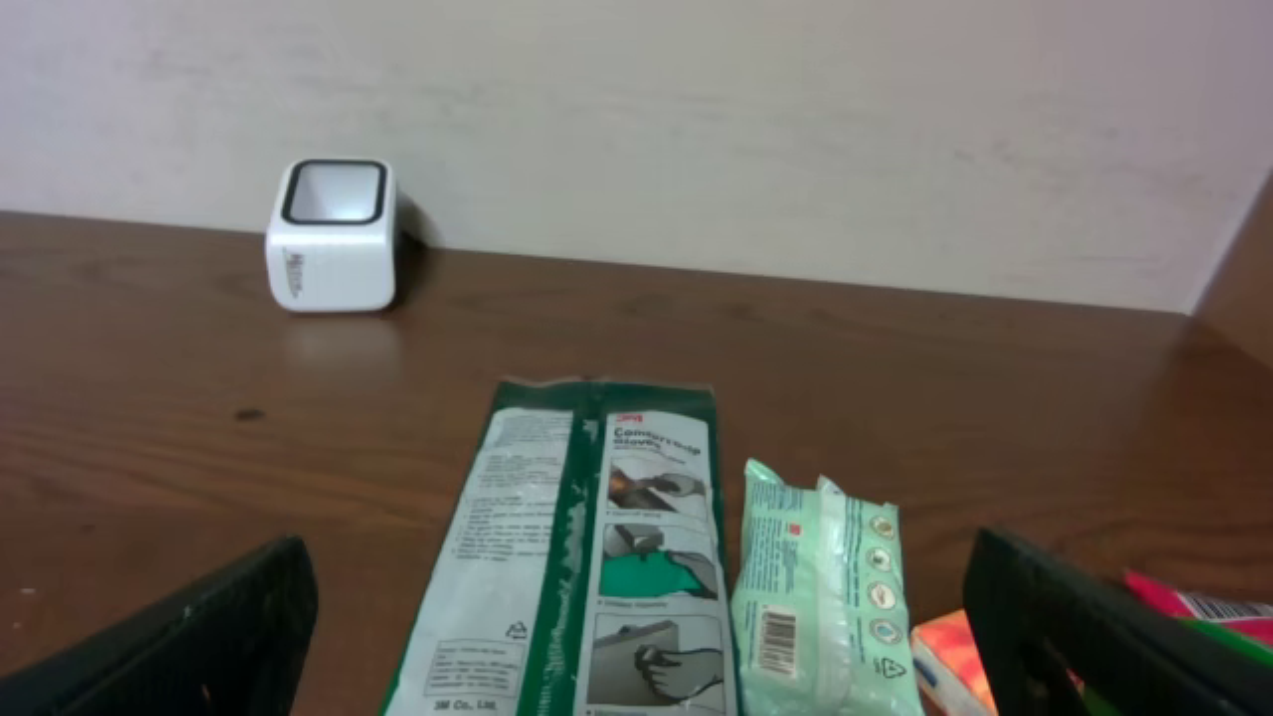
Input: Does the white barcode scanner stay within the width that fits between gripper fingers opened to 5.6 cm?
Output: no
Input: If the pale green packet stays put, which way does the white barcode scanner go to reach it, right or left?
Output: right
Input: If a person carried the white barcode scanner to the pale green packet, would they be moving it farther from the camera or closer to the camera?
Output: closer
